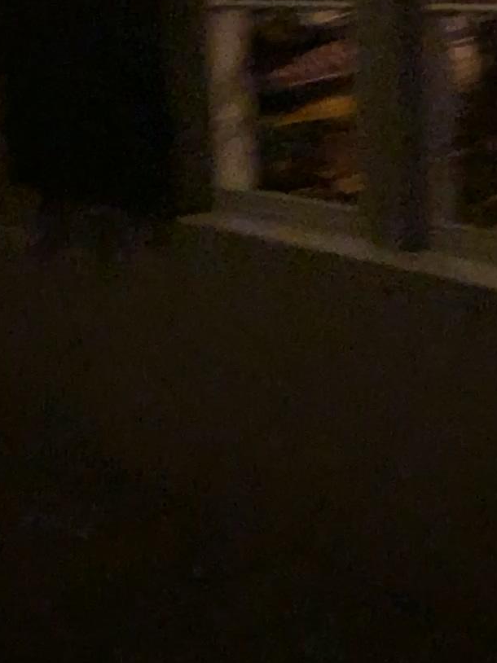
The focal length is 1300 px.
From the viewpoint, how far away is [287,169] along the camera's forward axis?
3447 mm

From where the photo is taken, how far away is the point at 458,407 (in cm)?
275

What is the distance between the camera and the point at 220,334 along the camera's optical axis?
3298mm

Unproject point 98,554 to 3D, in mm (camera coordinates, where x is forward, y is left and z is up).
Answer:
(3338, 366, -538)

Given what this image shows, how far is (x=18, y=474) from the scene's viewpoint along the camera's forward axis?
12.7 feet

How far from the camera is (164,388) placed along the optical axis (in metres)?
3.54

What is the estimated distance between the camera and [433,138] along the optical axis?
271 cm

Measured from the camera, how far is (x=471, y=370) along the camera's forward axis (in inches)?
106

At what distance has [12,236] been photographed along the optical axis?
4121 mm

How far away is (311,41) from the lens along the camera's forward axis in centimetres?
332
